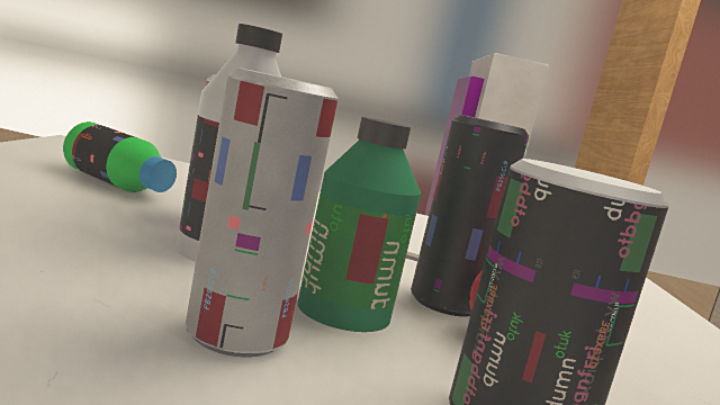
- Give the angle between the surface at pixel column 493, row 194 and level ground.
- Approximately 90°
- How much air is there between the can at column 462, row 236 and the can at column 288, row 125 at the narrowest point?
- Approximately 12.3 cm
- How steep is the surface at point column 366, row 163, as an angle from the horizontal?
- Approximately 55°
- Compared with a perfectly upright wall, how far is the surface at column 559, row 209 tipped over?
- Approximately 0°
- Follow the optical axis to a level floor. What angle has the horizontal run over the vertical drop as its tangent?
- Approximately 79°
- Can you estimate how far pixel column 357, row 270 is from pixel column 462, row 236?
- Approximately 9.2 cm
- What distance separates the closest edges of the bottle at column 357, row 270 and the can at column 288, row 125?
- Approximately 2.9 cm
